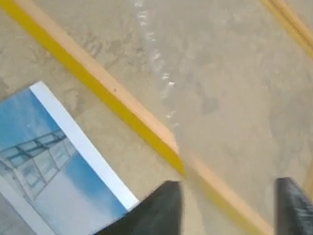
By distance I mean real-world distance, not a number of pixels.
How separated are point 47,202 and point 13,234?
0.035 m

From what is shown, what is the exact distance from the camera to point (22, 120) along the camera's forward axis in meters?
0.412

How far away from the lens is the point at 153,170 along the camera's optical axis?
46.4 cm

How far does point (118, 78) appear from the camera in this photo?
0.485m

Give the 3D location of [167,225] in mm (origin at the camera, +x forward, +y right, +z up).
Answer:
(118, 3, -27)

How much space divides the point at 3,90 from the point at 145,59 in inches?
5.99

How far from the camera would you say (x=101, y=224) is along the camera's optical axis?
0.413 metres

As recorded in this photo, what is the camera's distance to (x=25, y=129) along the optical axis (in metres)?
0.411

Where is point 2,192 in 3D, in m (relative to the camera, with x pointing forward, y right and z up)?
(0.385, -0.115, -0.058)

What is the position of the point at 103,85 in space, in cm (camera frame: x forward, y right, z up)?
(46.3, -4.9, 3.1)

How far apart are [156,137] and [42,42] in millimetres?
139

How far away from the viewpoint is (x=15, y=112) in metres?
0.412

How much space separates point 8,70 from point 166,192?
333 mm

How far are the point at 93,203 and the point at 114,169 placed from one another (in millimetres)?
40

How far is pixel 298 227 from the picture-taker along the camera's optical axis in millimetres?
95

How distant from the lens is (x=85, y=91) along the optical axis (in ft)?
1.511

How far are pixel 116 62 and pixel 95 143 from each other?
3.72 inches

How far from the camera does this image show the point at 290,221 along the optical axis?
102mm
